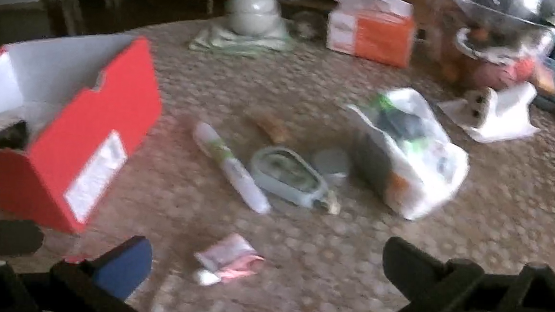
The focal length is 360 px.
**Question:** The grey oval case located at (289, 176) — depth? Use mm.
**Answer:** About 338 mm.

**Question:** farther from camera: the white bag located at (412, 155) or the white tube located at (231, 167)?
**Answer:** The white tube.

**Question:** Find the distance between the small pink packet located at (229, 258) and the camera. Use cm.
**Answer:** About 26.1 cm.

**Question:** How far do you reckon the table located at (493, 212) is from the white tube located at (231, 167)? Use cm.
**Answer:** About 26.9 cm.

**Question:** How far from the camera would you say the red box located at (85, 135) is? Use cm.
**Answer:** About 30.1 cm.

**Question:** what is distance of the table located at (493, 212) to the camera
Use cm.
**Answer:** About 30.8 cm.

